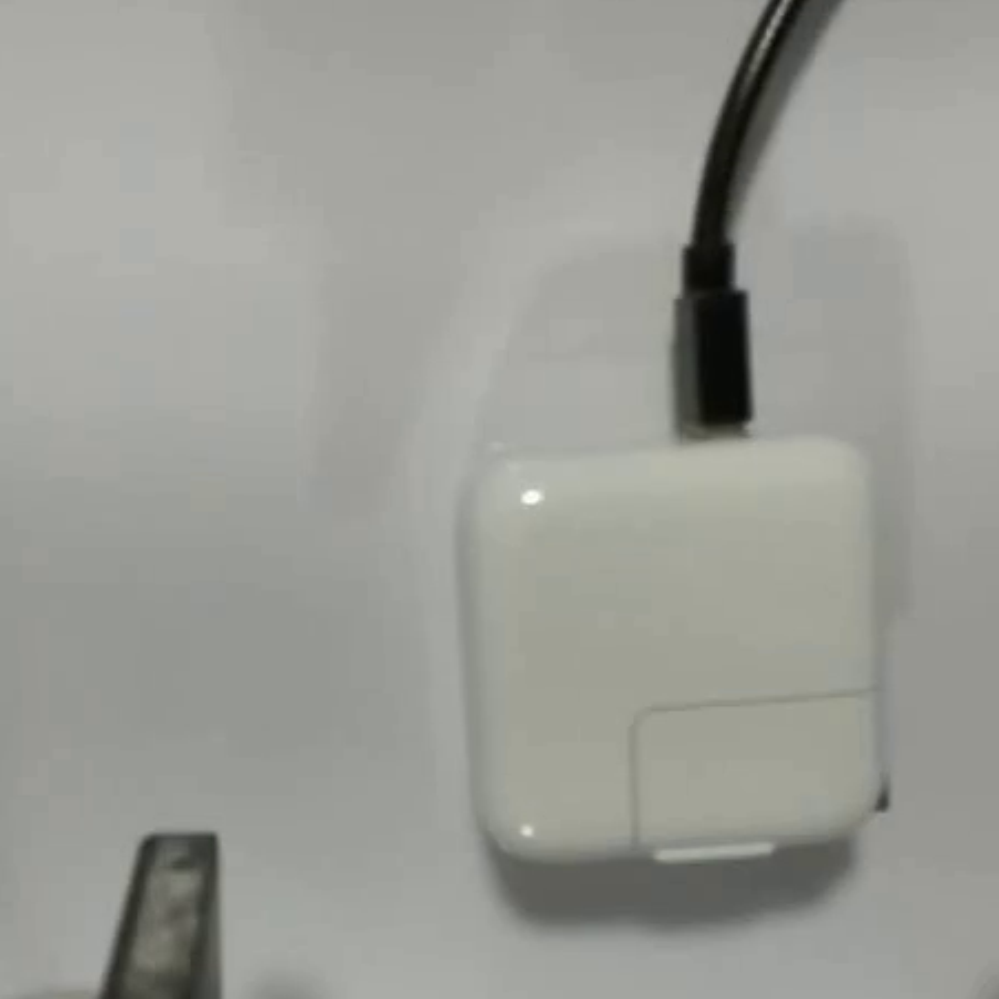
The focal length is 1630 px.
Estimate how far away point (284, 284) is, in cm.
19.8
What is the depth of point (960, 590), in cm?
20.2
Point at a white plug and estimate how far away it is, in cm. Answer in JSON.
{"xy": [667, 565], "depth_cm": 18.3}
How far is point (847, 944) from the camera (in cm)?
21.3
